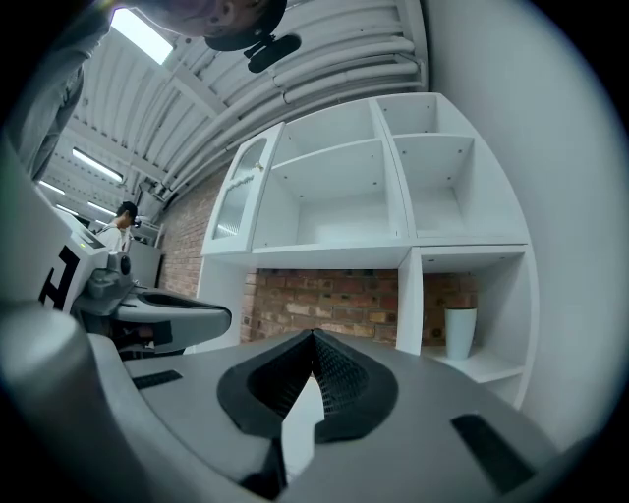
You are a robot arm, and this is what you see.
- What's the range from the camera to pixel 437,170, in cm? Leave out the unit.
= 37.6
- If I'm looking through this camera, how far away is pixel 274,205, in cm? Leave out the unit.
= 50.1
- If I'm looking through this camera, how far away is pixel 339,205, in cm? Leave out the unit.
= 59.8
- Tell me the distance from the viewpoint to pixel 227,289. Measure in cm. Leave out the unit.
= 61.2
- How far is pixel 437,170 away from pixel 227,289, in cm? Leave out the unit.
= 96.2
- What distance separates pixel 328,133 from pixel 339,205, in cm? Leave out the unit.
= 35.0
